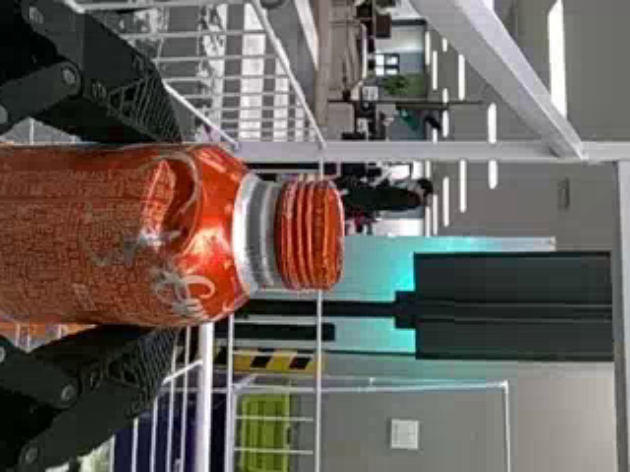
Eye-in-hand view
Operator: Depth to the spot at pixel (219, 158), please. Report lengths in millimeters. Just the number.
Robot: 141
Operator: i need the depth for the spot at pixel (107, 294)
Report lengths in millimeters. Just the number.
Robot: 131
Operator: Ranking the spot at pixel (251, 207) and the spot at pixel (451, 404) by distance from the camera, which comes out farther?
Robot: spot at pixel (451, 404)
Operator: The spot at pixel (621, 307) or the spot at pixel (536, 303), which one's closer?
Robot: spot at pixel (621, 307)
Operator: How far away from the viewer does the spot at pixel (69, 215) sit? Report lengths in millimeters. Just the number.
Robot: 129
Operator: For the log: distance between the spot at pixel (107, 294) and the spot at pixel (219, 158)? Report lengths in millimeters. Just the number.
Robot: 54
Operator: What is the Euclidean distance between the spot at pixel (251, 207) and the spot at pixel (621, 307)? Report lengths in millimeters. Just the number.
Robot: 331
